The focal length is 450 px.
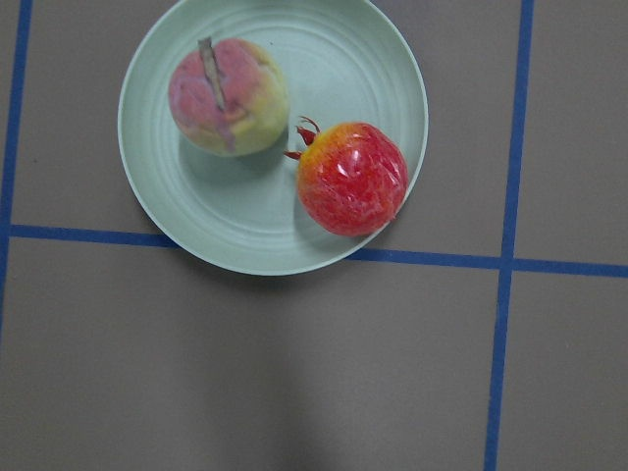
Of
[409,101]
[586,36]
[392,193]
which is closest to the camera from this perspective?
[392,193]

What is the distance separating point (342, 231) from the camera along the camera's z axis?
311 mm

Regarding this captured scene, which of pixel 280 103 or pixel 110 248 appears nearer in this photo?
pixel 280 103

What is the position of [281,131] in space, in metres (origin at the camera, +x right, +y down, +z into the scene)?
(-0.023, -0.072, 0.319)

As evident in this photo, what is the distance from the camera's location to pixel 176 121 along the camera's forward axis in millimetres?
294

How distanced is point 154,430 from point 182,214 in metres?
0.175

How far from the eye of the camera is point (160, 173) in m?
0.341

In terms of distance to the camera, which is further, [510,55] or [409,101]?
[510,55]

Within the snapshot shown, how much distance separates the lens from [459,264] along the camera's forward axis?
35.7 centimetres

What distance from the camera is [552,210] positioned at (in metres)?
0.356

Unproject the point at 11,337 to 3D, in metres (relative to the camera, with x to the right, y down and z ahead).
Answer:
(-0.241, 0.082, 0.358)

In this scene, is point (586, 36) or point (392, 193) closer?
point (392, 193)

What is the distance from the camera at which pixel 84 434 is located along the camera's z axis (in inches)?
14.18

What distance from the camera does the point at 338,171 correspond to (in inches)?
11.35

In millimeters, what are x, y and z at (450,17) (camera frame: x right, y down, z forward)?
(107, -169, 353)

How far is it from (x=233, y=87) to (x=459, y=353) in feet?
0.856

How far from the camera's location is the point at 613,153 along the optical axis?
1.166 feet

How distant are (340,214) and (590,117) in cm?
22.2

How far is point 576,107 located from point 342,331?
0.254m

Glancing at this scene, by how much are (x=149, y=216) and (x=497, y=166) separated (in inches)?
10.50

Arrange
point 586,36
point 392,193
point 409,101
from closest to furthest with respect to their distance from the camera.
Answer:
point 392,193, point 409,101, point 586,36

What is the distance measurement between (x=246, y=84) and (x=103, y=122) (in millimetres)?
143

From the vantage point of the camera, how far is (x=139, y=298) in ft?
1.174
